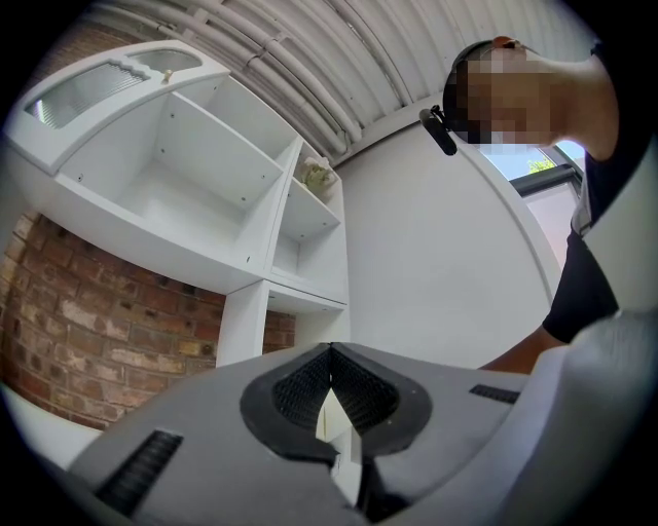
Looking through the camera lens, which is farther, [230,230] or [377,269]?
[377,269]

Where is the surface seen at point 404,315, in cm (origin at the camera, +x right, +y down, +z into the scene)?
(36.7, 26.1, 69.9)

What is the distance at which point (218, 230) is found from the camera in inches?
18.26

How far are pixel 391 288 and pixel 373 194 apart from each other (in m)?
0.73

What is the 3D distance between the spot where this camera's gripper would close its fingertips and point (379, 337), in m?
0.75

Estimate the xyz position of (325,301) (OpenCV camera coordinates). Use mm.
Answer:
(-12, 105, 416)

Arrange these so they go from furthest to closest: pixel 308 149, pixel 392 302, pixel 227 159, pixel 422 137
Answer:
pixel 422 137 → pixel 392 302 → pixel 308 149 → pixel 227 159

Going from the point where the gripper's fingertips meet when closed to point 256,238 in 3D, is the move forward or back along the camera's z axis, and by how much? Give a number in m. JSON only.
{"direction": "forward", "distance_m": 0.241}

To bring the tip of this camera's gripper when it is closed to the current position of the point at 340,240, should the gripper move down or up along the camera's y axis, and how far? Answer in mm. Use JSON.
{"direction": "up", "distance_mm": 140}

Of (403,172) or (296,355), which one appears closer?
(296,355)

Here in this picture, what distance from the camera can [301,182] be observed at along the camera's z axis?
2.099 feet

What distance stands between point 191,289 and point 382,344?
2.776 ft

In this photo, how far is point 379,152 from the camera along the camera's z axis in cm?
125.1

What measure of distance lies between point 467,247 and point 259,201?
2.998ft

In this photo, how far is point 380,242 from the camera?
36.51 inches

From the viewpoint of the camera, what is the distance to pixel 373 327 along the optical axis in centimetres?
77.4

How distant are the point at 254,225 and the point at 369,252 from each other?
0.72m

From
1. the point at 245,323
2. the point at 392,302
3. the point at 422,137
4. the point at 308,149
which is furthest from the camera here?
the point at 422,137

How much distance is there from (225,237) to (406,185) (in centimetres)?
110.8

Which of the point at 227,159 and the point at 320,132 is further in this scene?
the point at 320,132

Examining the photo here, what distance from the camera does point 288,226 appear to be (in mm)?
658

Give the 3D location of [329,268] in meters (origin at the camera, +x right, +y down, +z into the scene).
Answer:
(-0.001, 0.022, 0.587)

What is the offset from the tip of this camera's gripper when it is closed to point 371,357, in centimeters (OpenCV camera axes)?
(1.6, 0.0, -3.1)

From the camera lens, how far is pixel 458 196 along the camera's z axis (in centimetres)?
69.8

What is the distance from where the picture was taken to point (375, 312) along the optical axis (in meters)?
0.79

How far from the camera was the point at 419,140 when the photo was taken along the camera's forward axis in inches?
39.35

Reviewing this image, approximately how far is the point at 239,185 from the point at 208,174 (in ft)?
0.38
